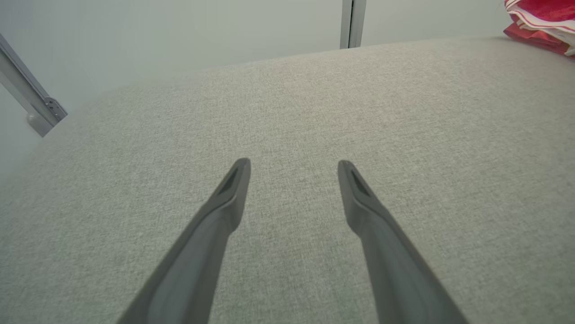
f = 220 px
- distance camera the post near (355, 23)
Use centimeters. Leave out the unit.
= 70.0
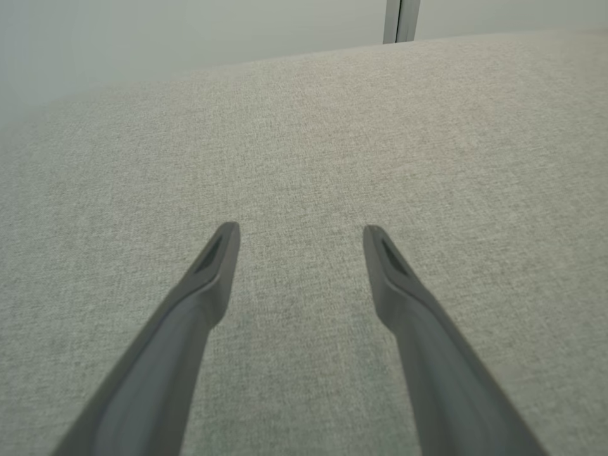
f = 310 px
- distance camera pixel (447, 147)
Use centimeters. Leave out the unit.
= 19.4
